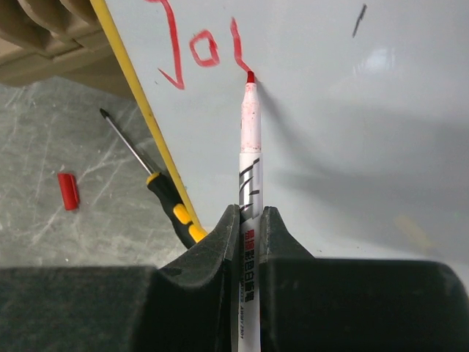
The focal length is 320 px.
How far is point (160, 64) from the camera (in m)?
0.142
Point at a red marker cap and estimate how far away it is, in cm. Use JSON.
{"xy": [65, 177], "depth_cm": 34.5}
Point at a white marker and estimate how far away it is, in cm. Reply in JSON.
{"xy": [250, 204], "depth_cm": 12.7}
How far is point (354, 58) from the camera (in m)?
0.117
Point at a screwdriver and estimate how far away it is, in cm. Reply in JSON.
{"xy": [160, 185], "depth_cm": 31.5}
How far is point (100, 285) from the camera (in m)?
0.034
